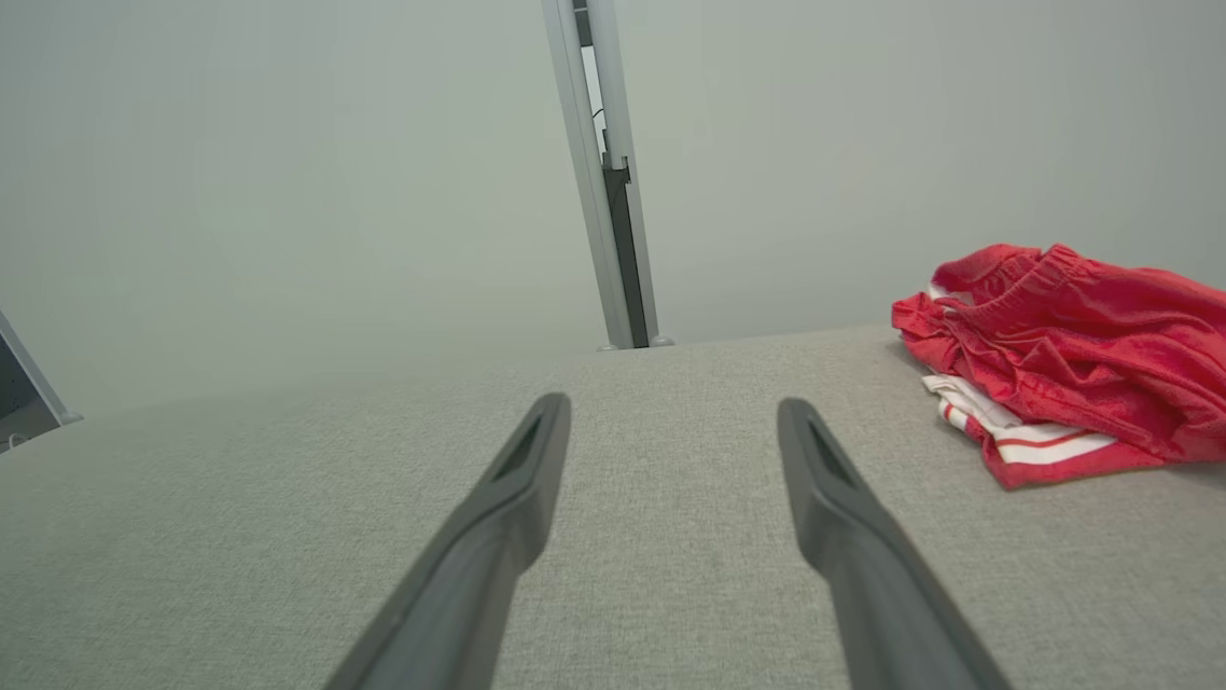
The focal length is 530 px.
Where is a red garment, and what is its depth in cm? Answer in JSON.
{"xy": [1119, 352], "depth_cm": 26.6}
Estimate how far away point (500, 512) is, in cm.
7.6
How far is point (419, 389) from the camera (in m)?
0.456
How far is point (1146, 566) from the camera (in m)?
0.212
